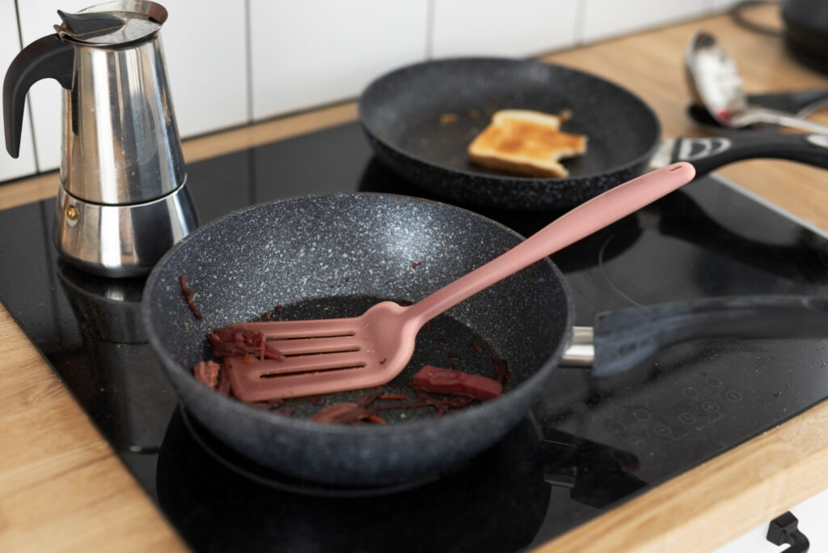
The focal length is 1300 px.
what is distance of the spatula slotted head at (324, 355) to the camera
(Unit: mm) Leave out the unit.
758
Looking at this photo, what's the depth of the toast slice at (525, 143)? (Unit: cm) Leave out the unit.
100.6
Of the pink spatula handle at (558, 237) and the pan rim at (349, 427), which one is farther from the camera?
pink spatula handle
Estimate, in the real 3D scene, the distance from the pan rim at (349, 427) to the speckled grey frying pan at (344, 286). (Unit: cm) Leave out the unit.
22.1
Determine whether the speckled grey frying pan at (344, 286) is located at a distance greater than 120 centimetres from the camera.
no
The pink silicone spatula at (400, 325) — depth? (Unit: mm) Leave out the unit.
766
